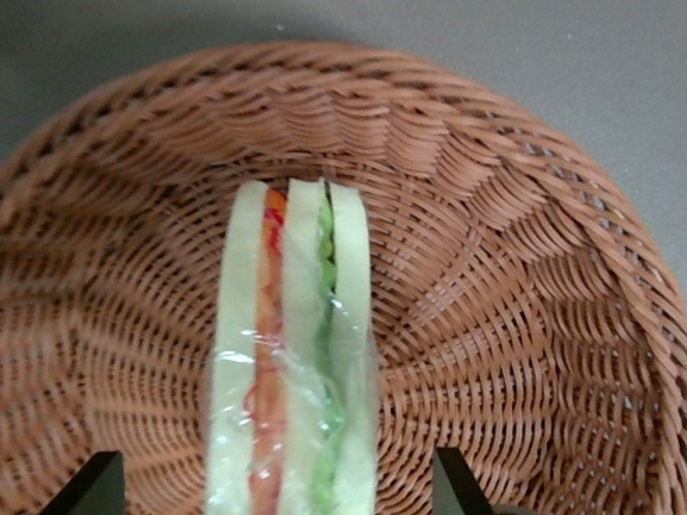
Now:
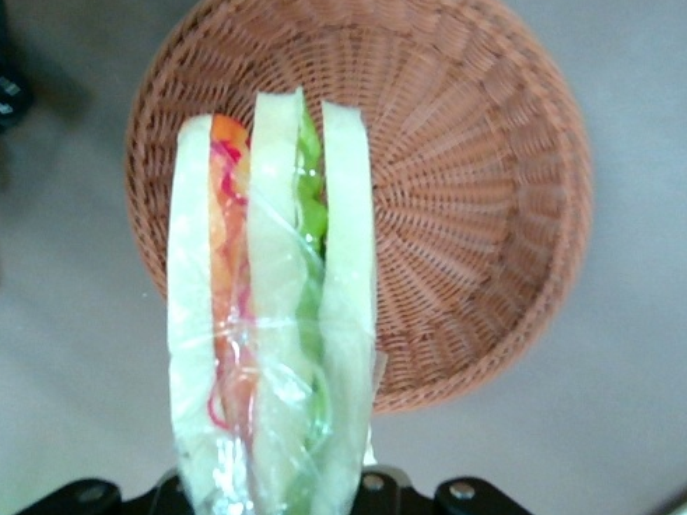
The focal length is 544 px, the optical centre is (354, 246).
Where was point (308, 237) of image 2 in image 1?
moved
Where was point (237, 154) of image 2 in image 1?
moved
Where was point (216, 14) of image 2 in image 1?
[117, 119]
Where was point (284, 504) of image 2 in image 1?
out of view
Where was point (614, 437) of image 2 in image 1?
out of view
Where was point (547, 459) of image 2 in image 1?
out of view
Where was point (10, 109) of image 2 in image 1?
out of view
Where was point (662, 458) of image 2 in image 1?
out of view
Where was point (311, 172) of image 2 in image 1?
moved
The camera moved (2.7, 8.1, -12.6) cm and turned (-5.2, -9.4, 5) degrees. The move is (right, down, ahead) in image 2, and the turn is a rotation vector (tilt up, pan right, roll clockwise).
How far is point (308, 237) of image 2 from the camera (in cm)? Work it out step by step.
Same point in image 1: it moved, so can't triangulate
Depth ≈ 11.9 cm
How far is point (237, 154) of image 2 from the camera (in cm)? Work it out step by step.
Same point in image 1: it moved, so can't triangulate
Depth ≈ 12.3 cm
